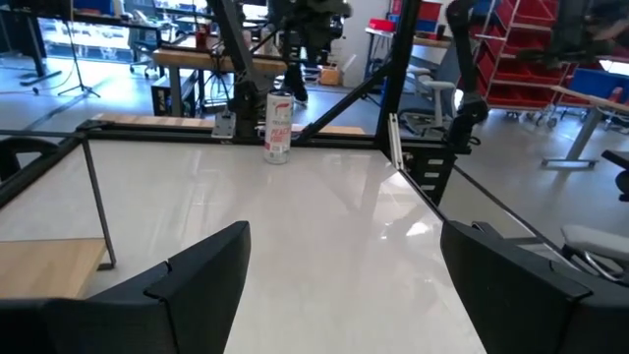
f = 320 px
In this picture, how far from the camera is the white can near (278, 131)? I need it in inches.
The range from the camera to the white can near (278, 131) is 28.1 inches.
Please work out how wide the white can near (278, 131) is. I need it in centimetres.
The white can near (278, 131) measures 5.7 centimetres across.
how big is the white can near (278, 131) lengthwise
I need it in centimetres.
Lengthwise, the white can near (278, 131) comes in at around 16.9 centimetres.
